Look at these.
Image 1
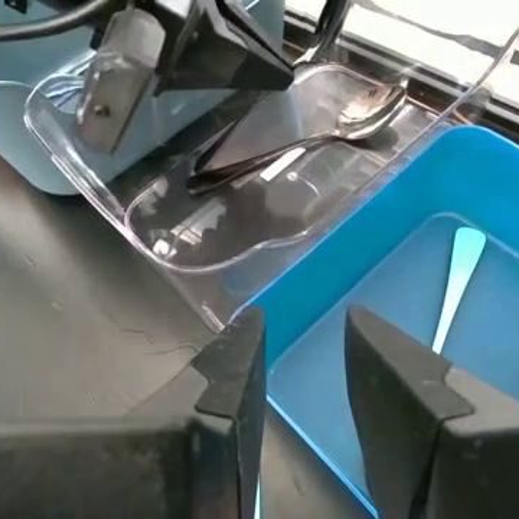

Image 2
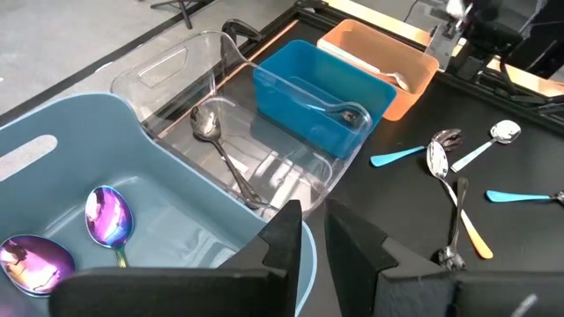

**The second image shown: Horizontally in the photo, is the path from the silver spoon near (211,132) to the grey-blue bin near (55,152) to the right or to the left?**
Left.

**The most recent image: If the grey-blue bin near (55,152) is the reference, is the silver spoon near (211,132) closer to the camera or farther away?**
Farther.

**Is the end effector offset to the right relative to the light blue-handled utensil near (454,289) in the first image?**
No.

